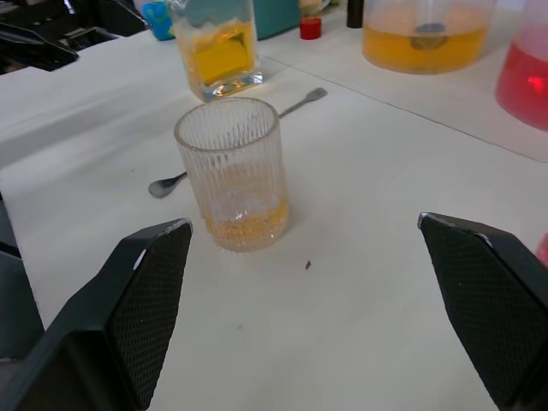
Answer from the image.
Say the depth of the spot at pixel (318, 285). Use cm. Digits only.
22.6
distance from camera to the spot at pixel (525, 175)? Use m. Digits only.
0.286
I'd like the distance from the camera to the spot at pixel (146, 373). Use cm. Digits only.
6.9
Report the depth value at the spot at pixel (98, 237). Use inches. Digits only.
10.9
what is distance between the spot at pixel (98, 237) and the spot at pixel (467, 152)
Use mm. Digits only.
340
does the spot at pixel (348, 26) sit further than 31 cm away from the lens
Yes
